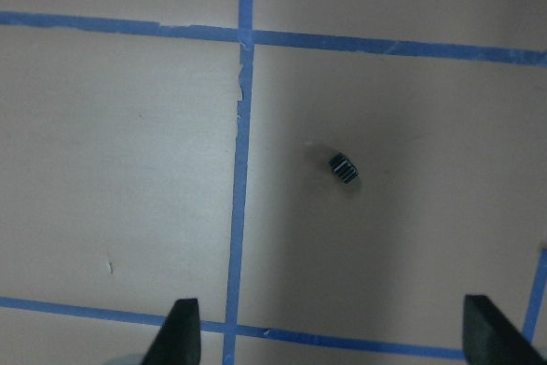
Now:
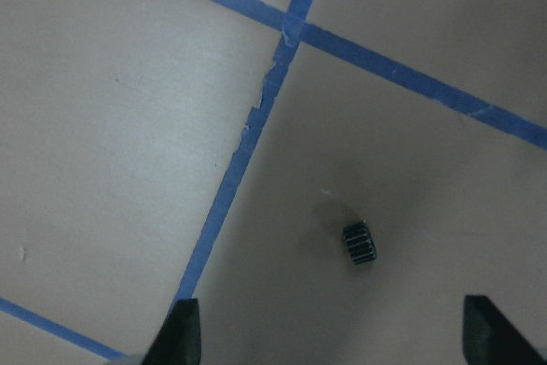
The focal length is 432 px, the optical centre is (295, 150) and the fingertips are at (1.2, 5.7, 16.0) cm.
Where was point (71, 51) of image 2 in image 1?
[102, 106]
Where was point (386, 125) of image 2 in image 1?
[332, 80]
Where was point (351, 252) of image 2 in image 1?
[340, 177]
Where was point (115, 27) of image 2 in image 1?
[127, 79]
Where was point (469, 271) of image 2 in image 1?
[430, 164]
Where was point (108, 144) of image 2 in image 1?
[147, 163]
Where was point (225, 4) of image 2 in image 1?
[196, 37]
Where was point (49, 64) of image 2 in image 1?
[89, 120]
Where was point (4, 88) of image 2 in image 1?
[62, 147]
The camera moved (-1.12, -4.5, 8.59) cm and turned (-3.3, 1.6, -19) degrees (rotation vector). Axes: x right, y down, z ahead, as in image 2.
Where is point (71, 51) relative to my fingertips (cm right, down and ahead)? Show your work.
In image 1: (102, 106)
Lens distortion: small
With the camera's turn undone = (102, 106) rotated by (3.3, -1.6, 19) degrees = (115, 16)
Shift in x = 115 - 71 = 44 px
Pixels from centre = 115 - 295 = -180 px
Depth = (focal length * move right - pixels from centre * move ahead) / shift = (432 * (-1.12) - (-180) * 8.59) / 44 = (-483.84 - (-1546.2)) / 44 = 1062.36 / 44 = 24.1 cm
Right of the camera = (x - centre x) * depth / focal length = (71 - 295) * 24.1 / 432 = -12.5 cm
Down from the camera = (y - centre y) * depth / focal length = (51 - 150) * 24.1 / 432 = -5.5 cm
From the fingertips = (right, down, depth) - fingertips = (-12.5, -5.5, 24.1) - (1.2, 5.7, 16.0) = (-13.7, -11.2, 8.1) cm
If I closed now, would that point be between the fingertips? no
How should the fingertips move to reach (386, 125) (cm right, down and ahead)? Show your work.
In image 1: (332, 80)
Lens distortion: small
With the camera's turn undone = (332, 80) rotated by (3.3, -1.6, 19) degrees = (345, 69)
Shift in y = 69 - 125 = -56 px
Pixels from centre = 69 - 150 = -81 px
Depth = (focal length * move down - pixels from centre * move ahead) / shift = (432 * (-4.5) - (-81) * 8.59) / (-56) = (-1944 - (-695.79)) / (-56) = -1248.21 / (-56) = 22.3 cm
Right of the camera = (x - centre x) * depth / focal length = (386 - 295) * 22.3 / 432 = 4.7 cm
Down from the camera = (y - centre y) * depth / focal length = (125 - 150) * 22.3 / 432 = -1.3 cm
From the fingertips = (right, down, depth) - fingertips = (4.7, -1.3, 22.3) - (1.2, 5.7, 16.0) = (3.5, -7.0, 6.3) cm
If I closed now, would that point be between the fingertips? no
